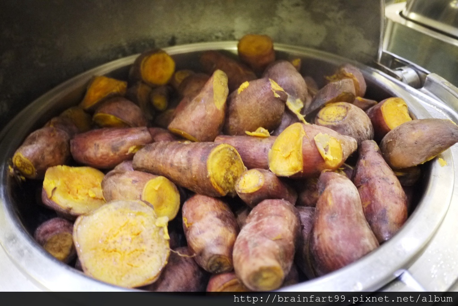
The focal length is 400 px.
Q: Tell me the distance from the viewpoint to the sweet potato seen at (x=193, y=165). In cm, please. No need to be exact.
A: About 41cm.
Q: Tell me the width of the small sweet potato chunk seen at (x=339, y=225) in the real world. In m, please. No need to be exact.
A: About 0.05m.
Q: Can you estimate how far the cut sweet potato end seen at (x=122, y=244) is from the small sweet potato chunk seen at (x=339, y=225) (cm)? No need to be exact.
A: About 19cm.
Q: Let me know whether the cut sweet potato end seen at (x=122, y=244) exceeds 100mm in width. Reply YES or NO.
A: NO.
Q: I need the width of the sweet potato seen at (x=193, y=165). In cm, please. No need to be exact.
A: About 5cm.
